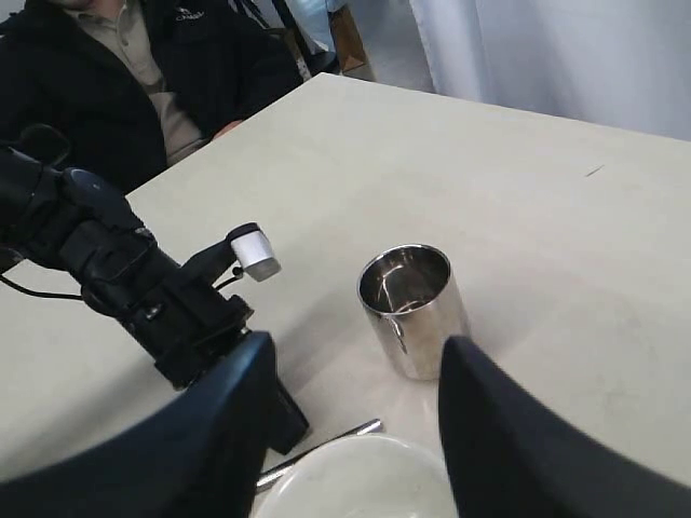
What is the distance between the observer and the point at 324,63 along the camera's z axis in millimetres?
2745

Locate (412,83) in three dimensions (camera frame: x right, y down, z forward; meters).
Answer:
(0.304, -0.697, 2.401)

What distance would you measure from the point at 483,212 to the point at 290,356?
0.730 ft

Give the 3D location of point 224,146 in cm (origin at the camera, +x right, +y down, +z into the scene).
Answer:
(-18.9, -14.3, 82.9)

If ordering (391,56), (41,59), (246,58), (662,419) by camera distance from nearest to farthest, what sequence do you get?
(662,419), (41,59), (246,58), (391,56)

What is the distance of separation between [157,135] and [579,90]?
75.8cm

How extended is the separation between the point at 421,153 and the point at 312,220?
150 mm

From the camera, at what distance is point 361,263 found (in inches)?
20.05

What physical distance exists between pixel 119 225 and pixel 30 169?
64 mm

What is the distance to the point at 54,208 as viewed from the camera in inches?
13.97

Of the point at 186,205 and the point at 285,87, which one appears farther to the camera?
the point at 285,87

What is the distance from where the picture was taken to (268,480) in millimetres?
361

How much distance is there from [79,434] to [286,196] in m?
0.327

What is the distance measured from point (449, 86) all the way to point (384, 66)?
1675mm

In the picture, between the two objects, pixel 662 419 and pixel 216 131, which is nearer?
pixel 662 419

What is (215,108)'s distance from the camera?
107.7 centimetres

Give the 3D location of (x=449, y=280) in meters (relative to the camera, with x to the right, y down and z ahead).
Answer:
(0.067, 0.027, 0.344)

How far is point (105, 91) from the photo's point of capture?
1.005 m

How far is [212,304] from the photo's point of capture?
35.7cm

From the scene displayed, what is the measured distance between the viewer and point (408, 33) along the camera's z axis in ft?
9.341

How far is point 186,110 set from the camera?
1067 millimetres

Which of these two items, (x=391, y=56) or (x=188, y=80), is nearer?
(x=188, y=80)

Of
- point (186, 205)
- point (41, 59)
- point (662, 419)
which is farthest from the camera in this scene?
point (41, 59)
